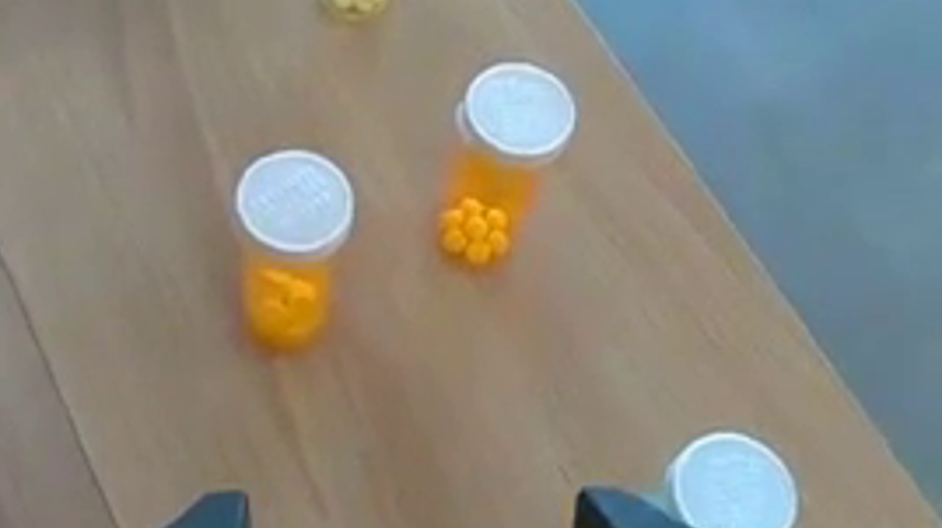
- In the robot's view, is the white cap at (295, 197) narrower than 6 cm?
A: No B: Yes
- B
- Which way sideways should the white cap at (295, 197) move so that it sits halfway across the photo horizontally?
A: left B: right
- B
